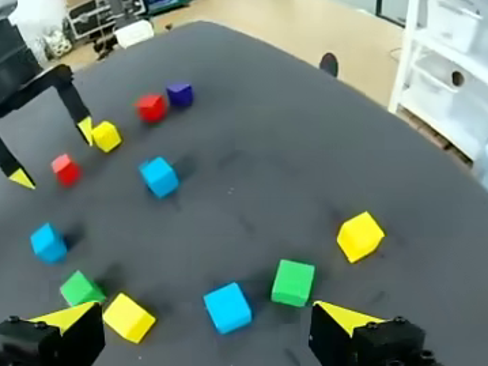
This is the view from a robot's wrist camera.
- In the picture, would the yellow cube at (360,234) be moved right or left to get to the blue cube at (227,306)?
[A] left
[B] right
- [A]
- Hey, how would you shift the yellow cube at (360,234) so it ends up where the green cube at (294,279) is? Use the camera's left/right, up/down and forward/back.
[A] left 7 cm, then up 3 cm, then back 1 cm
[B] right 7 cm, then up 3 cm, then back 1 cm
[C] left 7 cm, then down 3 cm, then back 1 cm
[D] right 7 cm, then down 3 cm, then back 1 cm
- [C]
- Is the width of the blue cube at (227,306) small enough for fingers that open to 1.6 cm?
[A] Yes
[B] No
- [B]
- Relative to the photo, should the blue cube at (227,306) be pushed down or up so it arrives at the yellow cube at (360,234)?
[A] up
[B] down
- [A]
